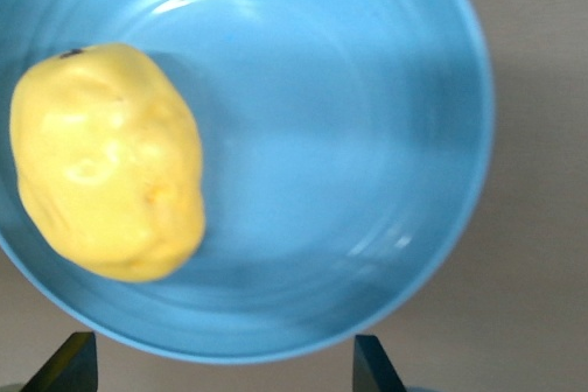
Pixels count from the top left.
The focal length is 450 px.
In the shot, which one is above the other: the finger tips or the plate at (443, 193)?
The plate at (443, 193).
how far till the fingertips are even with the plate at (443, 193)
3.2 cm.
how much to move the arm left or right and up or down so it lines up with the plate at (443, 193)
8.9 cm right, 5.1 cm up.
